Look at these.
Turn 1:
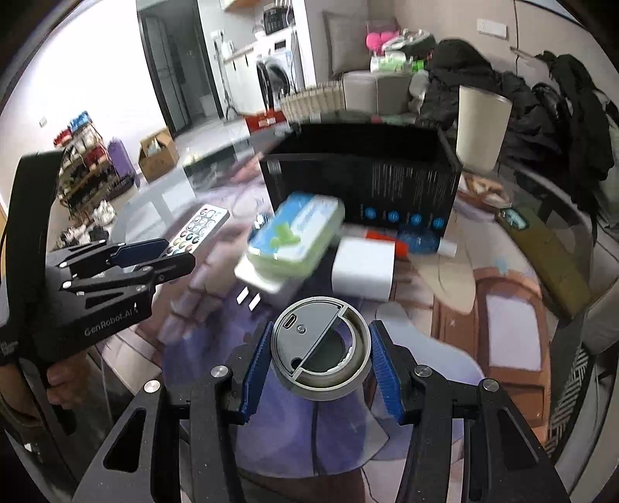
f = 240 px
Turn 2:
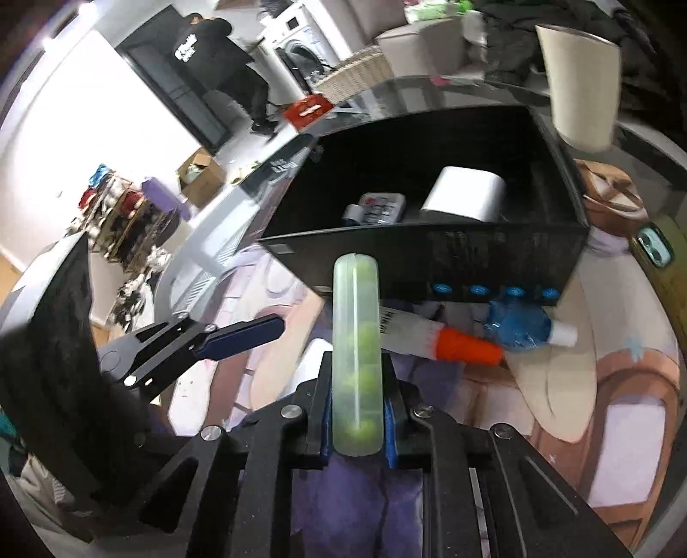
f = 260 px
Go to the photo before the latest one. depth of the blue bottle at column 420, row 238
18.7 centimetres

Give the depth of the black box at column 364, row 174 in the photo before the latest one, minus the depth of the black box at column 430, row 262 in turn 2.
6.5 centimetres

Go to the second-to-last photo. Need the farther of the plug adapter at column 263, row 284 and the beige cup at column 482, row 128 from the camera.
The beige cup

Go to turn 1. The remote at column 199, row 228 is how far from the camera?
18.5 centimetres

